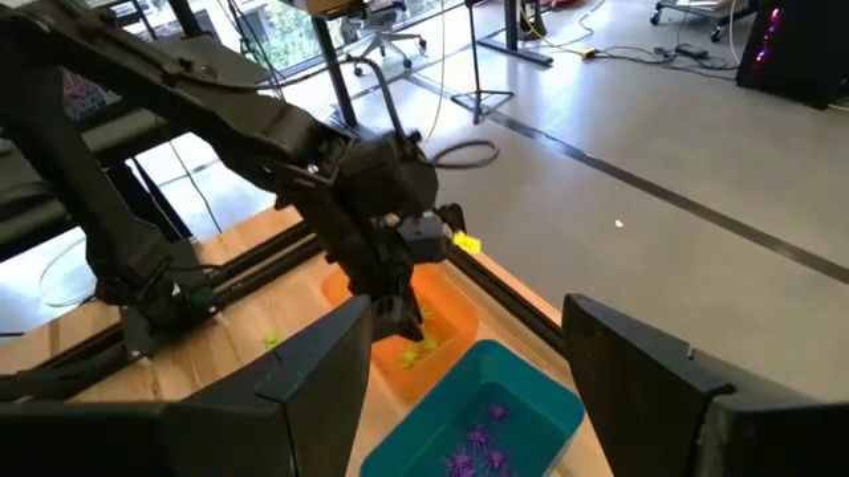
Determine the axial distance between the fingertips and the orange bin seen at (414, 363). Report lengths in cm. Just the number.
Answer: 33.3
How far do I need to slide sideways to line up with the orange bin seen at (414, 363)? Report lengths in cm.
Answer: left: 3.3
